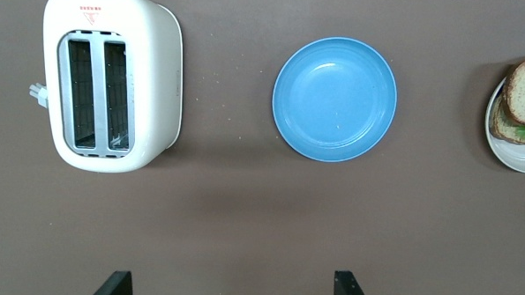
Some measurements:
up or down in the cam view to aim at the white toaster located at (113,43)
Shift up, then it points at the white toaster.

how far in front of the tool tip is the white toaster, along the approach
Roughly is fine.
25 centimetres or so.

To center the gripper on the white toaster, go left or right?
Confirmed: left.

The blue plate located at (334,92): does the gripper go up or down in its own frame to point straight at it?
Move the gripper up.

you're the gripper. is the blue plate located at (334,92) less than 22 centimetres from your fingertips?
no

